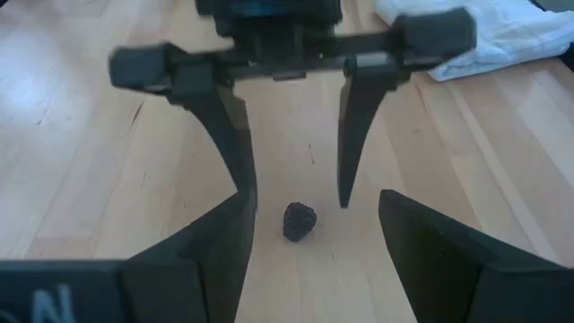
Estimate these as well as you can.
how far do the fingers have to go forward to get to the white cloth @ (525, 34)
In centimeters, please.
23.5 centimeters forward.

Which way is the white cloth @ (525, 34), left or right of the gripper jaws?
right

